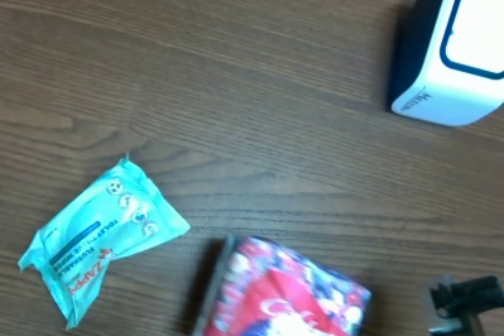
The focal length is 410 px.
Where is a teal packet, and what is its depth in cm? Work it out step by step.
Position in the image: (119, 219)
Edges: (47, 286), (158, 191)
Span in the image = sqrt((158 - 47)^2 + (286 - 191)^2) = 146 px
True span ≈ 11.8 cm
Distance from the camera = focal length * true span / span in the image = 410 * 11.8 / 146 = 33.1 cm
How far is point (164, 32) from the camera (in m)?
0.376
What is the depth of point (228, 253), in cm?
32.3
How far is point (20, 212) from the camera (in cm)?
34.1
